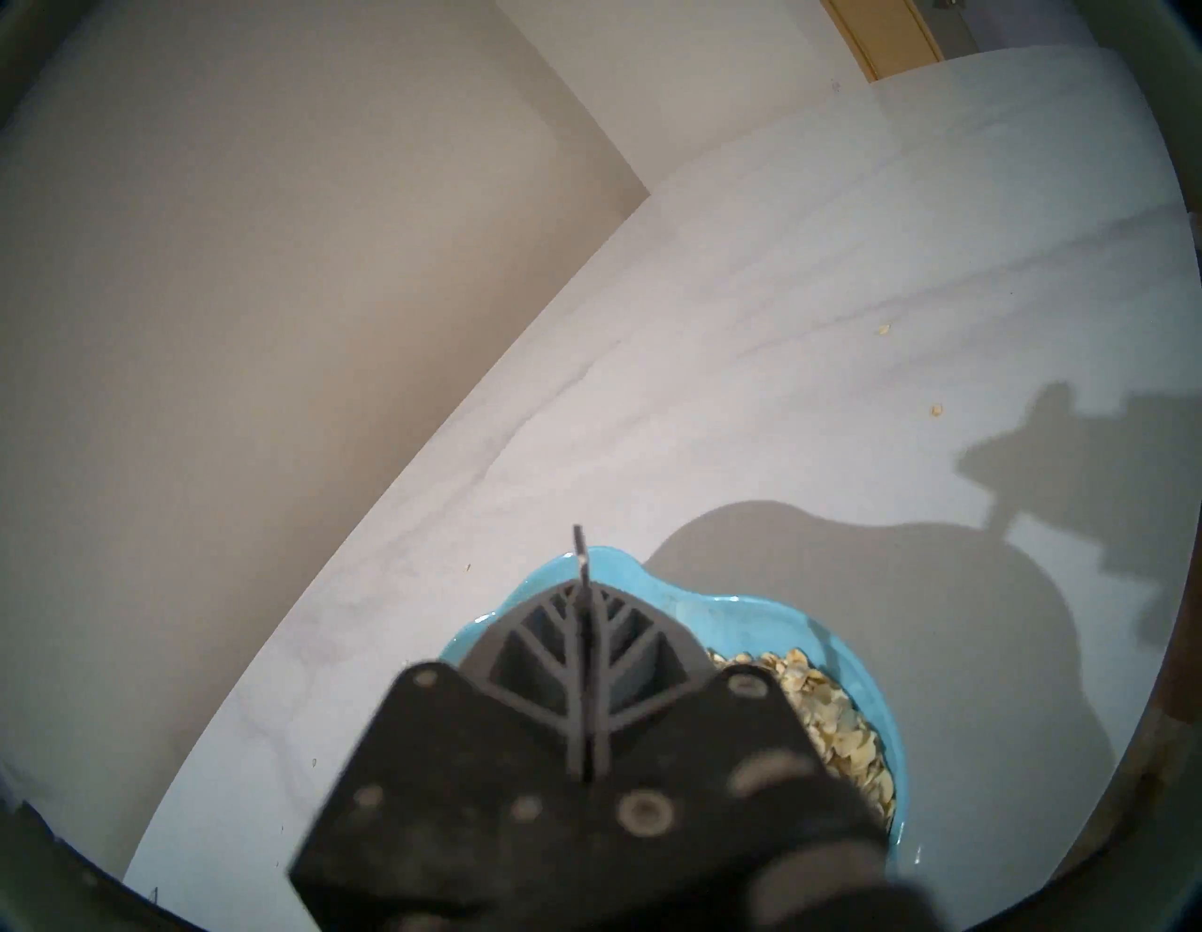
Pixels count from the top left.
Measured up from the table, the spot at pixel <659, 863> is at 126 mm.
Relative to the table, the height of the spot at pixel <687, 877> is 125 mm.
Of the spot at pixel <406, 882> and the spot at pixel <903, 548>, the spot at pixel <406, 882> is higher.
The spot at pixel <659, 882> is 127 mm above the table.
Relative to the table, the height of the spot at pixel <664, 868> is 126 mm.
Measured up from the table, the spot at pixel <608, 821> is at 128 mm.
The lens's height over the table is 174 mm.
